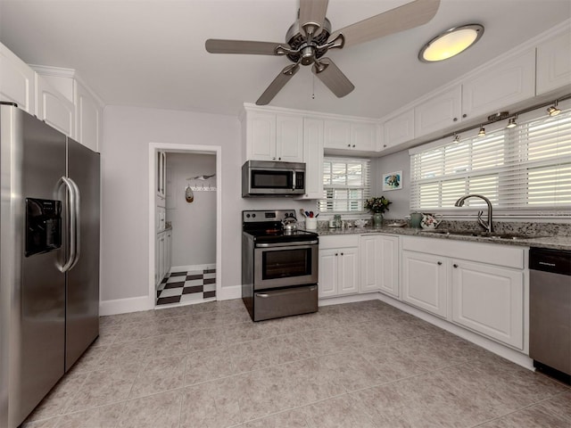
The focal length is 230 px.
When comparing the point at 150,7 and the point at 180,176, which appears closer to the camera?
the point at 150,7

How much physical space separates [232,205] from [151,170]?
1068 millimetres

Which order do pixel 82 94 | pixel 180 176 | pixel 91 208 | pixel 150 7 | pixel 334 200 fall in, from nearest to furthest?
1. pixel 150 7
2. pixel 91 208
3. pixel 82 94
4. pixel 334 200
5. pixel 180 176

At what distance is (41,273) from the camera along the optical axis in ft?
4.45

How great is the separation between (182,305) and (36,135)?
2266 mm

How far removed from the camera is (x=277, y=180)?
2863 mm

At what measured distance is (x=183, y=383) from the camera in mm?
1586

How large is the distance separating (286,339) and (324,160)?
2.48 metres

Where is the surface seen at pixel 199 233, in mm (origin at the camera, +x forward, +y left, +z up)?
(4723, 1757, -391)

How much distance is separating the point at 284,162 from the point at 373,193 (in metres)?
1.76

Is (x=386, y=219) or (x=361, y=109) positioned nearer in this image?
(x=361, y=109)

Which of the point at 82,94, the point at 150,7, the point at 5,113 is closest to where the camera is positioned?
the point at 5,113

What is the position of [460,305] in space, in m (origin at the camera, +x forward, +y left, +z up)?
(2.07, -1.57, -0.82)

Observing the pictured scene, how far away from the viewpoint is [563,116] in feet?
6.12

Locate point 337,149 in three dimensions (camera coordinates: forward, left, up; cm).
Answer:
(323, -73, 90)

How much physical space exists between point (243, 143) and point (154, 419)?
2730 millimetres

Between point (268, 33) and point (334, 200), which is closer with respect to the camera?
point (268, 33)

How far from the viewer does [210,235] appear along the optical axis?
4.78 m

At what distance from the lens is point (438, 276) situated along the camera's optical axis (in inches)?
89.0

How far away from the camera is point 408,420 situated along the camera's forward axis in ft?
4.23

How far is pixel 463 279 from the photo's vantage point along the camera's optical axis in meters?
2.04

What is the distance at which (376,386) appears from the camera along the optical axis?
1.54 metres

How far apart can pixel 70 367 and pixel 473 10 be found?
364 centimetres
